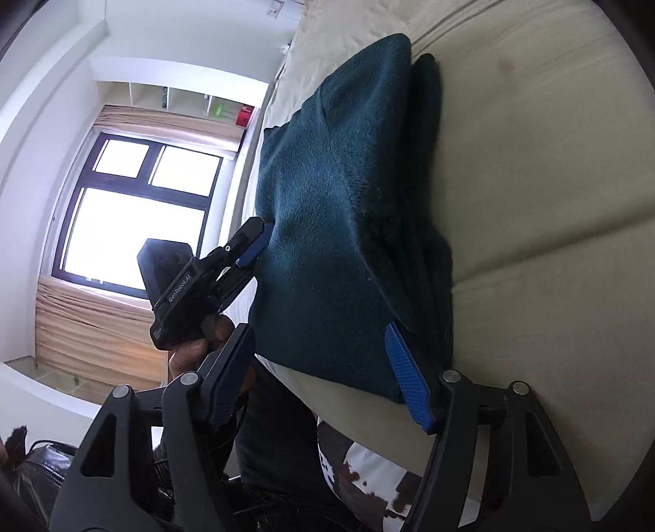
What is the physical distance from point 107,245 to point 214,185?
4.709 feet

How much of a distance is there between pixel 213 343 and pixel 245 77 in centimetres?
252.3

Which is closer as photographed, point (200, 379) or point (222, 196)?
point (200, 379)

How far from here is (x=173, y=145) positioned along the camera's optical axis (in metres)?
2.443

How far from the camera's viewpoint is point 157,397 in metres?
0.067

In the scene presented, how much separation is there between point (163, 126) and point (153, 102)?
0.447 m

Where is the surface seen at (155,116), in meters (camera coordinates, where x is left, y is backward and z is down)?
(1.928, -2.080, -1.699)

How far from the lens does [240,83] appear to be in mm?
1913

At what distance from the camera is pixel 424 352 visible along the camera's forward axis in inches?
3.42

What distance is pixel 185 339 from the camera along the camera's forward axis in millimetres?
209

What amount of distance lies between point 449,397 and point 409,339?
0.034m

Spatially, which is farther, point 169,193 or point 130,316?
point 169,193

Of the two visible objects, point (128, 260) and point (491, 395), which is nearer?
point (491, 395)

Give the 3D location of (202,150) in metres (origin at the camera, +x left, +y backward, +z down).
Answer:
(1.425, -2.567, -1.355)

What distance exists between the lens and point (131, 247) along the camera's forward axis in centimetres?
213.3

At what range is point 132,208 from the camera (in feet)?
7.206

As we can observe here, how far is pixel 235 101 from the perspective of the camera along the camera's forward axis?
2.148 meters
